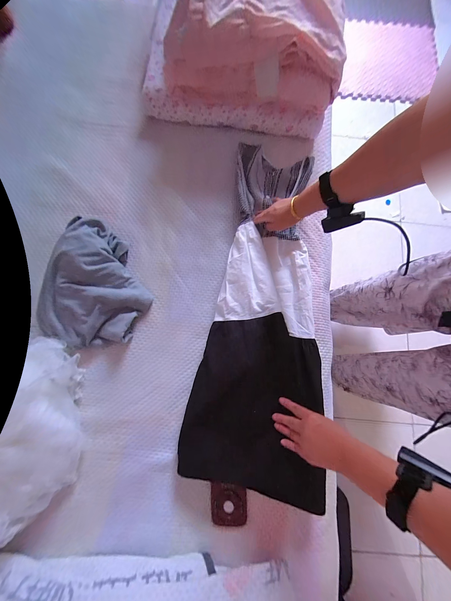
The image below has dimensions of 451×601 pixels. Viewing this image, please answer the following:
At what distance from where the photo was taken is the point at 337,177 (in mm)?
368

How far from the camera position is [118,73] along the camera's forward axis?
74.1cm

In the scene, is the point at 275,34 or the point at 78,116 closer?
the point at 275,34

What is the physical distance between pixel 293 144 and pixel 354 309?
22.59 inches

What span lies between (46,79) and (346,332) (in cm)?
152.6

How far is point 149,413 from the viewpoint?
21.30 inches

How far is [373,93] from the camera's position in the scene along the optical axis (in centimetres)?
138.6

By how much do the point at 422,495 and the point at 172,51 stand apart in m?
1.011

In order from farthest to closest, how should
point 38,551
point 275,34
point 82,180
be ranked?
point 82,180 → point 275,34 → point 38,551

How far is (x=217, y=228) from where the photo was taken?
635 millimetres

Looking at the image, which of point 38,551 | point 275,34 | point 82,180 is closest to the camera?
point 38,551

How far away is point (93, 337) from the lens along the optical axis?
0.550 metres

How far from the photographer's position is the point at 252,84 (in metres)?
0.584

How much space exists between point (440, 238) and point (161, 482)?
5.870 feet

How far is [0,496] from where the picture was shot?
40.8 centimetres

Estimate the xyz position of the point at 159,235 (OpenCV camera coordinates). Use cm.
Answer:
(-19.0, -18.8, 62.8)

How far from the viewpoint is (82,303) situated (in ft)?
1.714

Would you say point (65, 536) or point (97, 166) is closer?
point (65, 536)

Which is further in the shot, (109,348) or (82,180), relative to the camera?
(82,180)

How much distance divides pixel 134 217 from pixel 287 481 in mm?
772

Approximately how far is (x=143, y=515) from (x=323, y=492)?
409mm

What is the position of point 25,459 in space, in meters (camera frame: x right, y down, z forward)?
(-0.400, 0.319, 0.434)

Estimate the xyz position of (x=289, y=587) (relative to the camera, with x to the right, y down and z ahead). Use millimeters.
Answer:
(133, 596, 450)
